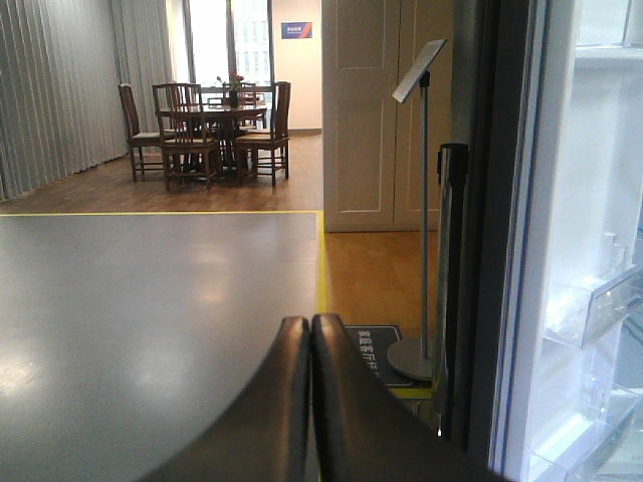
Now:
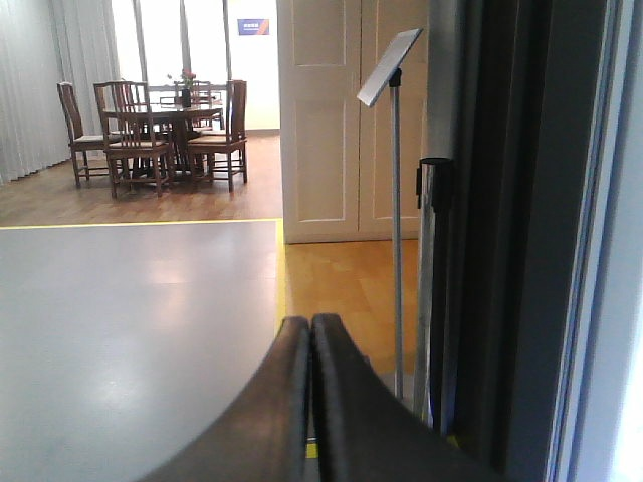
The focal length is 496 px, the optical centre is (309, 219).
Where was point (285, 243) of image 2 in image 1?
[325, 232]
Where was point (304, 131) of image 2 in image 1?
[345, 128]
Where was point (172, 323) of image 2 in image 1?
[226, 295]
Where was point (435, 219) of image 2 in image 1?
[452, 193]
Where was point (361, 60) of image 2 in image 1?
[398, 63]
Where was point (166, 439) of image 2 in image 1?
[226, 380]
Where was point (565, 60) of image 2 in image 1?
[507, 69]
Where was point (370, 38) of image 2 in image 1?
[407, 43]
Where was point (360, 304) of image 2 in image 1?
[392, 284]
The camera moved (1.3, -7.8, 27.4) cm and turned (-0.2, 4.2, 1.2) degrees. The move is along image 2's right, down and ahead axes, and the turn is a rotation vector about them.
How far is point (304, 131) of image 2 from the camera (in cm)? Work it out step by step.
Same point in image 1: (345, 128)
Lens distortion: small
Corrected for the turn = (345, 128) rotated by (0.2, -4.2, -1.2) degrees = (307, 126)
Disparity in y = 126 - 131 = -5 px, too small to triangulate
Depth ≈ 318.0 cm
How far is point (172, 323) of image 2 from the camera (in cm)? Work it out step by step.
Same point in image 1: (226, 295)
Lens distortion: small
Corrected for the turn = (226, 295) rotated by (0.2, -4.2, -1.2) degrees = (190, 296)
Disparity in y = 296 - 323 = -27 px
Pixels from centre = 296 - 219 = 77 px
Depth = (focal length × move down - pixels from centre × move ahead) / disparity = (496 × (-7.8) - 77 × 27.4) / (-27) = (-3868.8 - 2109.8) / (-27) = -5978.6 / (-27) = 221.4 cm
